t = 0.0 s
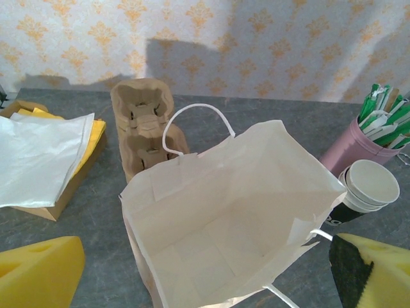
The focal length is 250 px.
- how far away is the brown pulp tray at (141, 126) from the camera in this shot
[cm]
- About 42.6 cm from the camera.
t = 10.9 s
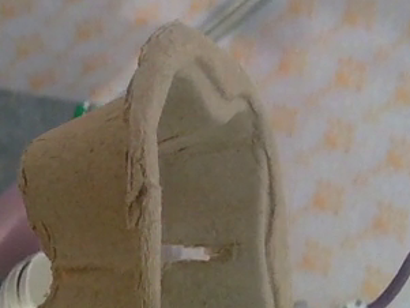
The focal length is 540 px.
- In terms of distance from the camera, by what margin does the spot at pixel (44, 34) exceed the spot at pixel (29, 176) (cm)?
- by 63.7 cm
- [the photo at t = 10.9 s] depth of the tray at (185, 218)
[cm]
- Somewhere near 13.5 cm.
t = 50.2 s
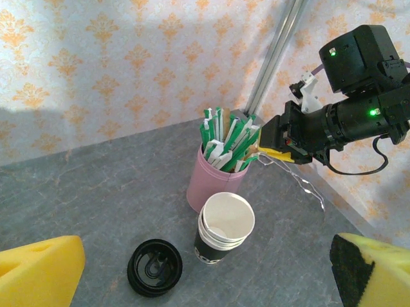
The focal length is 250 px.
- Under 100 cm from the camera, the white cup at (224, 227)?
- yes
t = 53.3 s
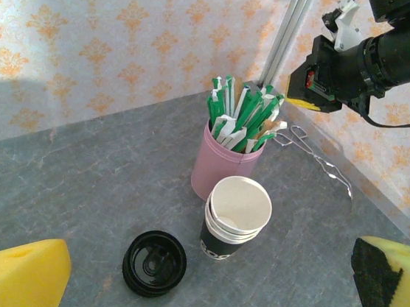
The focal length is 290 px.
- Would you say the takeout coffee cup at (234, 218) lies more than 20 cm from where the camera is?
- yes
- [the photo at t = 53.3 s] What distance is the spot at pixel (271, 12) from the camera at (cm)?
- About 70.0 cm.
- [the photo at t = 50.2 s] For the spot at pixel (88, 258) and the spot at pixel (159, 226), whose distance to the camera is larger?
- The spot at pixel (159, 226), by depth.
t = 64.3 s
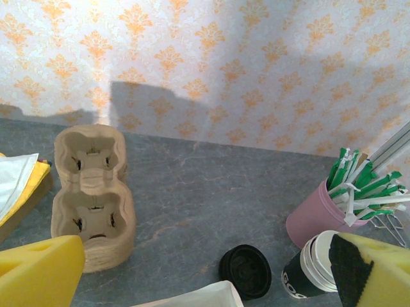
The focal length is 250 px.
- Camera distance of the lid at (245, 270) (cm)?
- I'd estimate 46.0 cm.
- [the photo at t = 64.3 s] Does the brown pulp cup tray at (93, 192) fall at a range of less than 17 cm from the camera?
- no
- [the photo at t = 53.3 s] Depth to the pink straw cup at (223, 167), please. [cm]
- Roughly 47.4 cm from the viewpoint.
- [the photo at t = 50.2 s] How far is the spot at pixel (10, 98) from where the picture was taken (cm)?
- It's 46.2 cm away.
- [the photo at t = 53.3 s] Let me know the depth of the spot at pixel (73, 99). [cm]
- Around 57.9 cm.
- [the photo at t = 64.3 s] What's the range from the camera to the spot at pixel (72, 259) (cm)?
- It's about 8.9 cm away.
